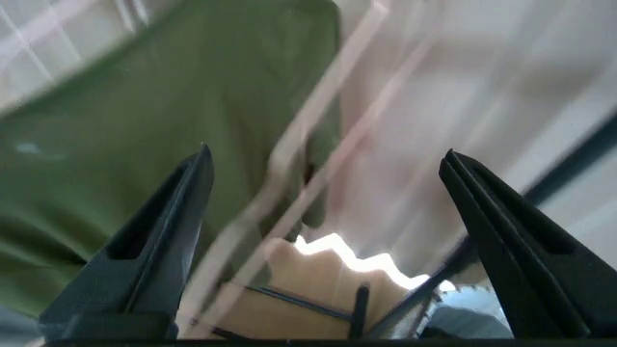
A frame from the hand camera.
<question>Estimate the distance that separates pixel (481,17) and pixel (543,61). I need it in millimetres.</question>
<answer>126 mm</answer>
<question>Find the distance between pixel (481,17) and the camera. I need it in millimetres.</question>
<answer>447 mm</answer>
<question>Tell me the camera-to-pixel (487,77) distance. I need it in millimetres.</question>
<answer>520 mm</answer>
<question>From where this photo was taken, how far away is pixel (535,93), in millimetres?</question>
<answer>525 mm</answer>
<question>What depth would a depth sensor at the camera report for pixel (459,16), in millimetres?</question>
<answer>452 mm</answer>
